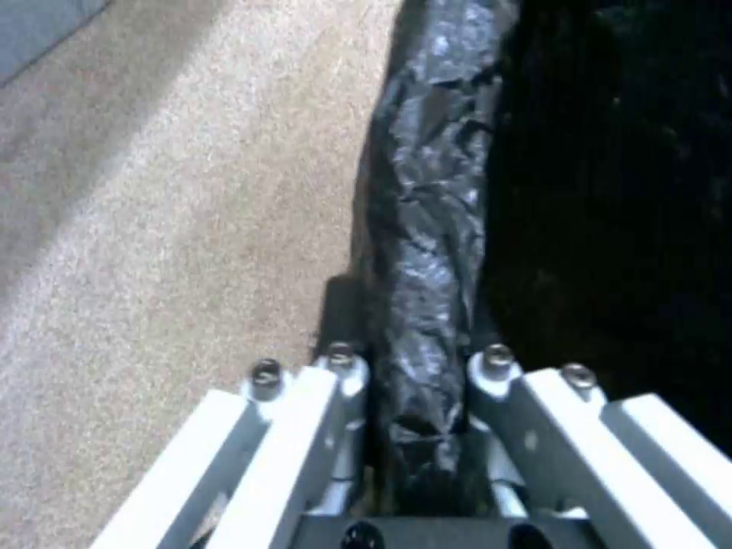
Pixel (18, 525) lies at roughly 27.5cm from the camera.
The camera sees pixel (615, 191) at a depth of 19.8cm.
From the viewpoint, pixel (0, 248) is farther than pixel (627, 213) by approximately 13.3cm.
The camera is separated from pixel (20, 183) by 35.1cm.
